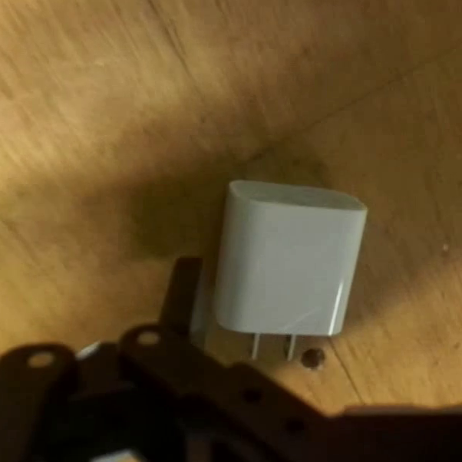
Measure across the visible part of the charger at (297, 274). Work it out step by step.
Physical span ≈ 4.0 cm
Opposite edges: (219, 265), (351, 281)
Apparent span = √((351 − 219)² + (281 − 265)²) = 133 px
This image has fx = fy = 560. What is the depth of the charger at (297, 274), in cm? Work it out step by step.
Distance = focal length × physical span ÷ apparent span = 560 × 4.0 ÷ 133 = 16.8 cm
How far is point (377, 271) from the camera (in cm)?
21.2
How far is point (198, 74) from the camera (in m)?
0.17
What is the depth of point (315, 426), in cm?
8.2
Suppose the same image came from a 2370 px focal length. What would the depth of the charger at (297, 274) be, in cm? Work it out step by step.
Distance = focal length × physical span ÷ apparent span = 2370 × 4.0 ÷ 133 = 71.3 cm
